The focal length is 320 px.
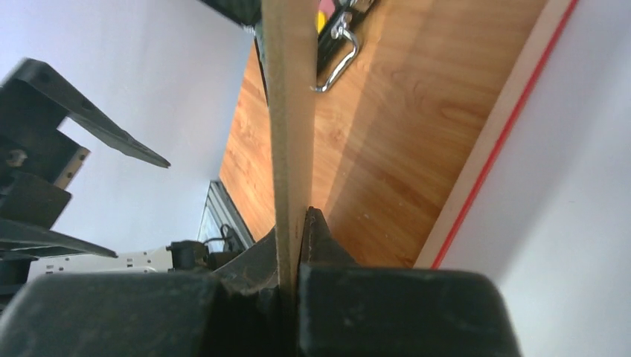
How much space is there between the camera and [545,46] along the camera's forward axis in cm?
22.8

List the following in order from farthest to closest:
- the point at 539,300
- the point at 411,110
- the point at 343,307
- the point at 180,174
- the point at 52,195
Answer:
1. the point at 180,174
2. the point at 411,110
3. the point at 52,195
4. the point at 539,300
5. the point at 343,307

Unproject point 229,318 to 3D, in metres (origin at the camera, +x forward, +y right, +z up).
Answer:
(0.046, -0.012, -0.020)

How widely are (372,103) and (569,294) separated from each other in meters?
0.268

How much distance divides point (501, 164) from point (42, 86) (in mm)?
369

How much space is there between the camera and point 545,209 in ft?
0.766

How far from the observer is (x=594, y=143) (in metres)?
0.214

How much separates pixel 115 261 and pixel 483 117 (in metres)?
0.562

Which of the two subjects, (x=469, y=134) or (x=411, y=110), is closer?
(x=469, y=134)

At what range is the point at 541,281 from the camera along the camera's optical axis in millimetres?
231

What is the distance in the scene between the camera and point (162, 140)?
30.87 inches

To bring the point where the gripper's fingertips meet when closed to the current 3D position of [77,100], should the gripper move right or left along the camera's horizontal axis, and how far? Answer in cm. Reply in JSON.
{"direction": "left", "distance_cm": 19.0}

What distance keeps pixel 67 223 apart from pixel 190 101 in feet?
1.375

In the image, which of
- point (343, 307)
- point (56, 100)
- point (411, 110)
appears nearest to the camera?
point (343, 307)

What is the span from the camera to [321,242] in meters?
0.098

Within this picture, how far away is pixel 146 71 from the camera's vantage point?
0.701 metres

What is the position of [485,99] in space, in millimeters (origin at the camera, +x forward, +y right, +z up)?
(278, 152, 68)

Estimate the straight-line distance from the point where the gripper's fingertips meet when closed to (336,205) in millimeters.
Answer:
291

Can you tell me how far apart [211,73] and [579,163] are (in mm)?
737

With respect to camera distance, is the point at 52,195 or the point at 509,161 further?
the point at 52,195

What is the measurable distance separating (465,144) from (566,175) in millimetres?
82

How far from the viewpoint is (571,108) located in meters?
0.226

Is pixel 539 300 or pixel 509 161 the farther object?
pixel 509 161

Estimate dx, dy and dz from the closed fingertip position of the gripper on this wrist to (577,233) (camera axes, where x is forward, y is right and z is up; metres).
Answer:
(0.068, 0.188, -0.021)

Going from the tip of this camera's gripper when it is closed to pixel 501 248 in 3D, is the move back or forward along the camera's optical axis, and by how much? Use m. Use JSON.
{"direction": "forward", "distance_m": 0.106}

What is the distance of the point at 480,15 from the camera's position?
0.289m

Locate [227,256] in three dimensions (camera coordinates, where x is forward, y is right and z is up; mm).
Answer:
(632, -168, -159)
